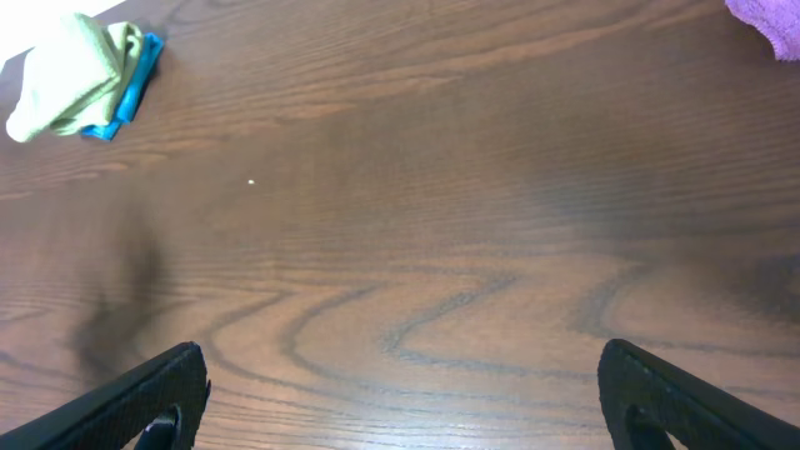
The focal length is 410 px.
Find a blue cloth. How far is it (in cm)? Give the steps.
Location: (104, 133)
Opposite edges: (98, 138), (162, 42)
Span in pixels = √((162 - 98)² + (138 - 42)²) = 115 px
Actual span ≈ 16.3 cm
Distance from the camera = focal length · actual span / span in pixels = 410 · 16.3 / 115 = 58.1 cm
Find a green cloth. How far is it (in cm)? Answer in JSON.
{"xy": [81, 64], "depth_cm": 51.8}
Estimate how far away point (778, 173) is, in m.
0.244
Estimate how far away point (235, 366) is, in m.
0.365
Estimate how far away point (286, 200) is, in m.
0.399
